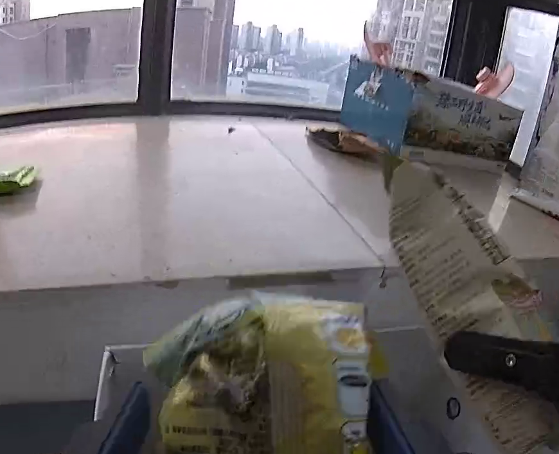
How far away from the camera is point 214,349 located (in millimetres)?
105

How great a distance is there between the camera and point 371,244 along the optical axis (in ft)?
1.23

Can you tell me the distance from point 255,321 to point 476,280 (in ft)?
0.37

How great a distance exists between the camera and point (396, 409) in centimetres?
9.0

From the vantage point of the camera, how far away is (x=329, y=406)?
0.315 ft

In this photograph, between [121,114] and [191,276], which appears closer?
[191,276]

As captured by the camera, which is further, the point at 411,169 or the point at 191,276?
the point at 191,276

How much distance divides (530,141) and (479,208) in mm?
371

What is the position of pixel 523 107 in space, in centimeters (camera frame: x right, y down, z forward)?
(56.0, -29.5, 76.0)

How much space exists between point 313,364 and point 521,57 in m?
0.98

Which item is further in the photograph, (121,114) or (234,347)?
(121,114)

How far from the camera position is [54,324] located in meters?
0.26

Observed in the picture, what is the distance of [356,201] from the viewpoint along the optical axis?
18.38 inches

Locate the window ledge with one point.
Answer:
(168, 204)

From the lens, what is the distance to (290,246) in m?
0.35

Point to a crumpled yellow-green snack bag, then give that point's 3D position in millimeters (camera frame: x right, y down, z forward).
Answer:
[265,428], at (-3, 52, 93)

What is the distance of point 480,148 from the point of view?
2.311 ft

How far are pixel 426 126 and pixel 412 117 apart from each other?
0.04 m

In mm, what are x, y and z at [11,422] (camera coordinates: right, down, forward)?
(-243, 169, 264)
